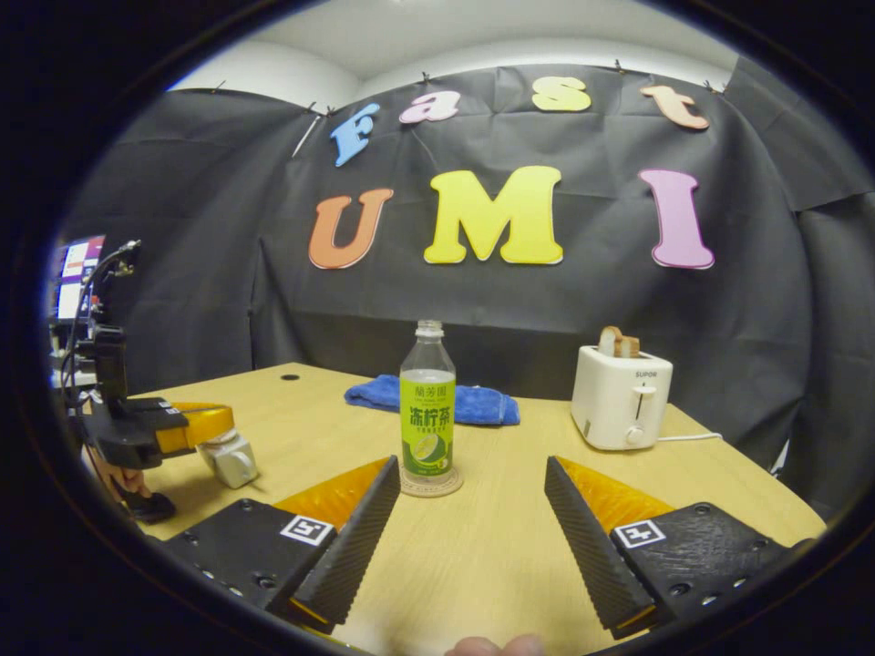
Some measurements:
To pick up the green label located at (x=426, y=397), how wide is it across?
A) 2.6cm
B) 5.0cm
B
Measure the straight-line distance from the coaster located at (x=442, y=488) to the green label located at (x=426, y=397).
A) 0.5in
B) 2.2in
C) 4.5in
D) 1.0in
C
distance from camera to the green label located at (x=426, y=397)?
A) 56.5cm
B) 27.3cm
B
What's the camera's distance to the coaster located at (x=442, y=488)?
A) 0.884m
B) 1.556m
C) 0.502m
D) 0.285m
D
